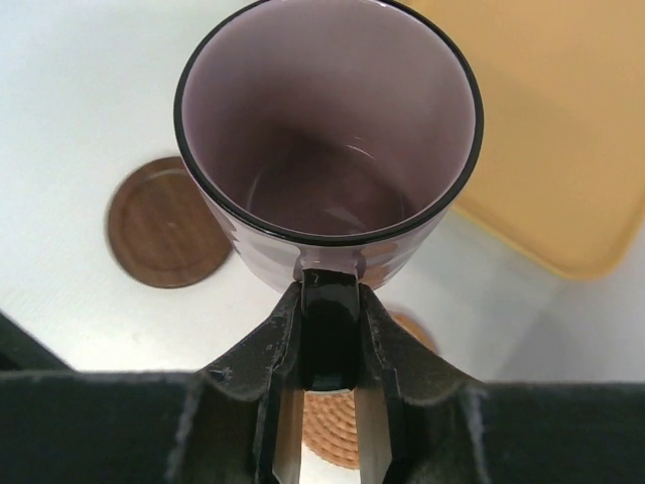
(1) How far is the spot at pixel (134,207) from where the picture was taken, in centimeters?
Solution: The spot at pixel (134,207) sits about 29.3 centimeters away.
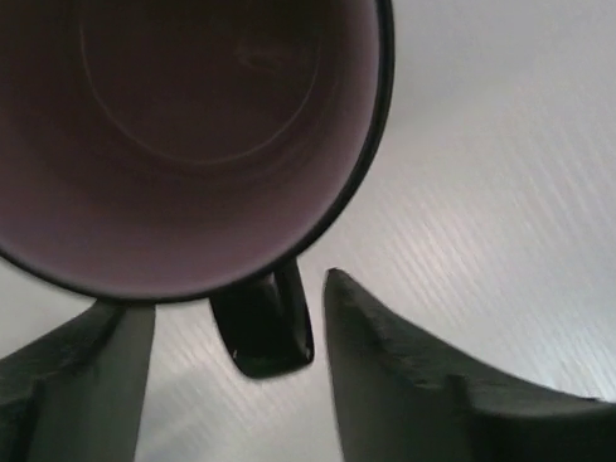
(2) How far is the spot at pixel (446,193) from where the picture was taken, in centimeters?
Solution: The spot at pixel (446,193) sits about 18.3 centimeters away.
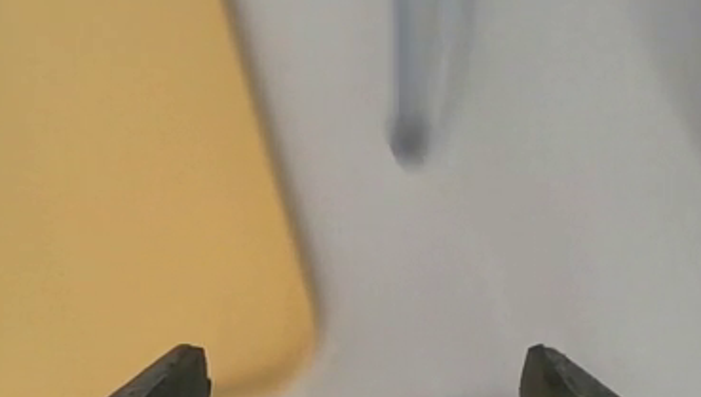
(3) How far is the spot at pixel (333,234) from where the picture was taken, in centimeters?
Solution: The spot at pixel (333,234) sits about 34.8 centimeters away.
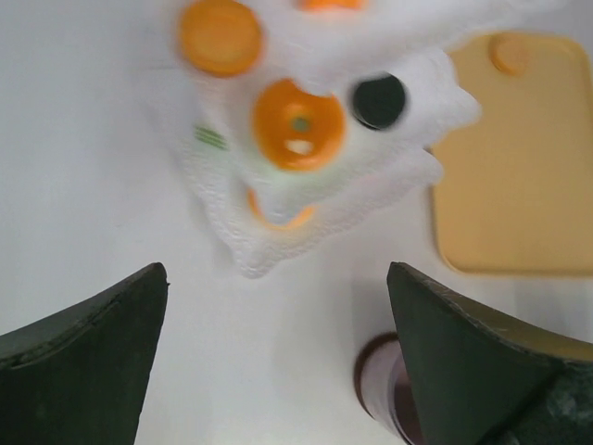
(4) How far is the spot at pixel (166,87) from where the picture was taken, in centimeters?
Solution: The spot at pixel (166,87) sits about 42.3 centimeters away.
